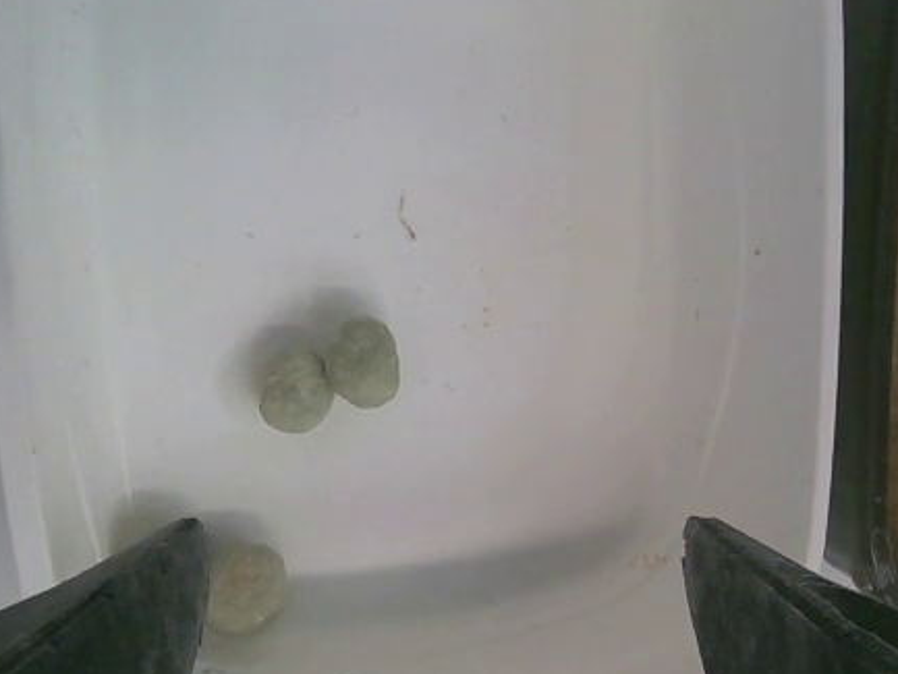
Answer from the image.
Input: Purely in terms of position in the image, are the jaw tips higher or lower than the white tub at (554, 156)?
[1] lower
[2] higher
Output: [1]
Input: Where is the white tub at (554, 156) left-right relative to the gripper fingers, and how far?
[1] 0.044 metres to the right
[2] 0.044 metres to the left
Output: [1]
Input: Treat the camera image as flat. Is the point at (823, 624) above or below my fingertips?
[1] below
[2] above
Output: [1]
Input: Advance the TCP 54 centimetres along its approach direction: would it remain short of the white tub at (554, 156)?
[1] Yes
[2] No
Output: [2]
